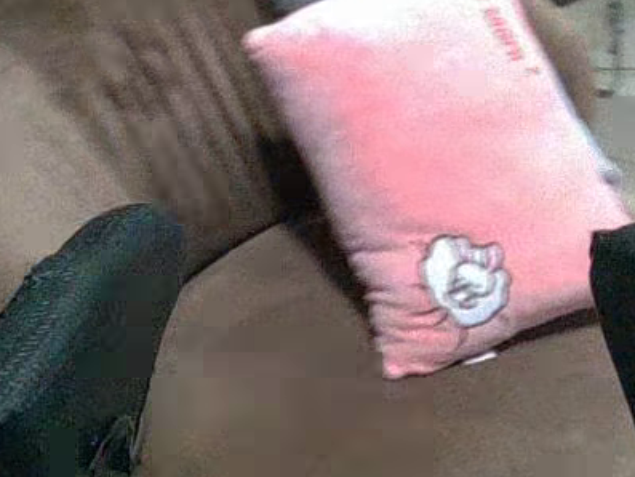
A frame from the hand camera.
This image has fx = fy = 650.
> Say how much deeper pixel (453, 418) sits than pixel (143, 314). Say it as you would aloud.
Forty-nine centimetres.
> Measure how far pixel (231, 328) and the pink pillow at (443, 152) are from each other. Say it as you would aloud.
Thirty centimetres.
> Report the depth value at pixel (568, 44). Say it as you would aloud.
Eighty-three centimetres.
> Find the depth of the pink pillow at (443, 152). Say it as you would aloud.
Fifty-eight centimetres.
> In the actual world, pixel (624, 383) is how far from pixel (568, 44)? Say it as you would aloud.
Eighty-three centimetres.
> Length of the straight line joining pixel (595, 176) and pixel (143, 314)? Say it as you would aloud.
Sixty-one centimetres.
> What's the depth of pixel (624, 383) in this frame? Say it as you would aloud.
Nine centimetres.
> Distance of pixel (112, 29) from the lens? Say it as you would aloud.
Seventy-one centimetres.
